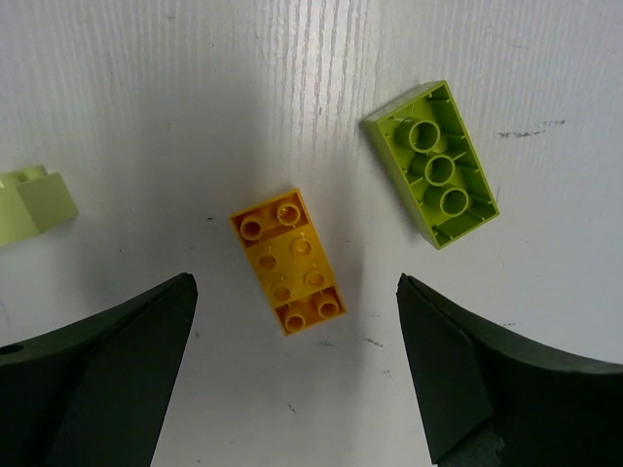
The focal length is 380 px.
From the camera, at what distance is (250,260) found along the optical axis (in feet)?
0.535

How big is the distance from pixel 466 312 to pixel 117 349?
0.090m

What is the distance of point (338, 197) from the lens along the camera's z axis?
0.178m

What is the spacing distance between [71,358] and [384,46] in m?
0.155

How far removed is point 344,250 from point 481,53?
106 millimetres

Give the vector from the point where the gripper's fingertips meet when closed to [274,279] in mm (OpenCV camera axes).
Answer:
(-10, 1, 18)

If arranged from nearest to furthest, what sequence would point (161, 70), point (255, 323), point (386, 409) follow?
point (161, 70)
point (255, 323)
point (386, 409)

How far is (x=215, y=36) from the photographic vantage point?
0.150 meters

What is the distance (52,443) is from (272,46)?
14.6 cm

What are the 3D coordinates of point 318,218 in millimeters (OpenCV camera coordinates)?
(3, -10, 180)

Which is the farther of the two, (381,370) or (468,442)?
(381,370)

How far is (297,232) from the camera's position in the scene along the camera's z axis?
0.531ft

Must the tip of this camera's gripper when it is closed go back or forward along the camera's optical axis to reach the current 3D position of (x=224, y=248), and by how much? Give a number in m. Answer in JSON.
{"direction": "forward", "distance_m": 0.030}

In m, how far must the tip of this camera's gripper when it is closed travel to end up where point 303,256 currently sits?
0.017

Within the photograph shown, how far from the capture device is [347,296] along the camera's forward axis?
0.195 metres

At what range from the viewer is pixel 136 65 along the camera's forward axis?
150 millimetres

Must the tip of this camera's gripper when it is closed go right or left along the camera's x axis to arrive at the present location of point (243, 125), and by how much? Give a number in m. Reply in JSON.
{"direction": "left", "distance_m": 0.023}

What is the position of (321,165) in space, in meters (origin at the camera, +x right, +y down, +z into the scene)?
(0.004, -0.033, 0.172)

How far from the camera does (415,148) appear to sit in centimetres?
15.3

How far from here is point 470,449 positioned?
0.082 meters

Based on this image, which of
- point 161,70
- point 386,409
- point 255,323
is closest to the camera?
point 161,70

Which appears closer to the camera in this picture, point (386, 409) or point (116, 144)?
point (116, 144)

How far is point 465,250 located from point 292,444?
0.149 metres

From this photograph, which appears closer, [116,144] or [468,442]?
[468,442]

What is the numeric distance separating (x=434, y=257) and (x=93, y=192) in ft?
0.533

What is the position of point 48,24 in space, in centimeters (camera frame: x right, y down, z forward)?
(-9.9, -8.0, 14.1)

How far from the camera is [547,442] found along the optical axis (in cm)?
6.0
